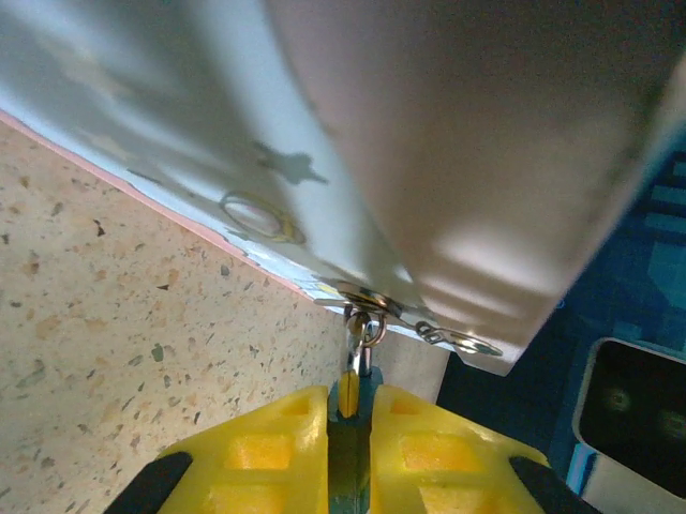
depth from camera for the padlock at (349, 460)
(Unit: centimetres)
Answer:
Approximately 8.3 centimetres.
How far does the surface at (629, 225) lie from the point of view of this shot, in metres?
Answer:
0.631 metres.
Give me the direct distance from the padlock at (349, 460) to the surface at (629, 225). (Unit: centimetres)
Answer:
It comes to 70.6 centimetres.
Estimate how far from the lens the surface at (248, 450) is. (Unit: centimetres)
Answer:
Estimated at 7.1 centimetres.
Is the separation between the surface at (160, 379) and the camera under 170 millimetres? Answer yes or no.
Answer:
yes
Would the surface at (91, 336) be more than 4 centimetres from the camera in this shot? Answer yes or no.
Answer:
yes
